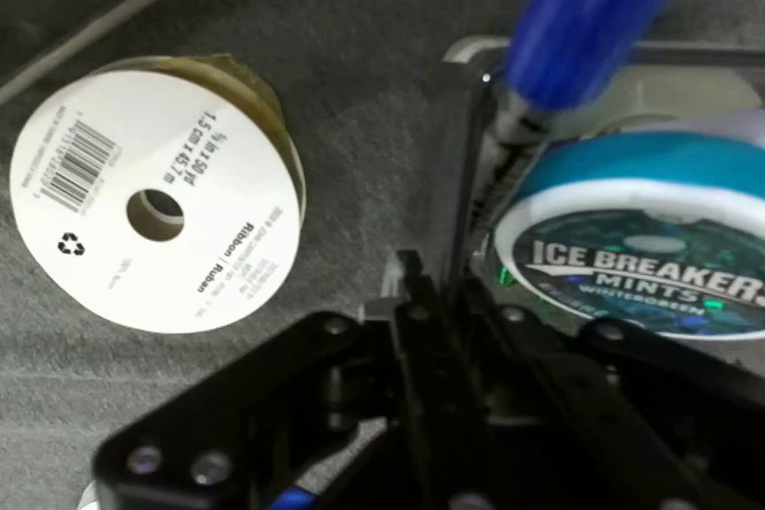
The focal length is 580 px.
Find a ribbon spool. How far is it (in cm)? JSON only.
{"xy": [180, 165], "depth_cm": 19.5}
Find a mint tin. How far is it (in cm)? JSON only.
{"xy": [666, 264], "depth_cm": 14.7}
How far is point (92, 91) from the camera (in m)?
0.184
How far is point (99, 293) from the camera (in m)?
0.222
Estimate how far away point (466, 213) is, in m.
0.145
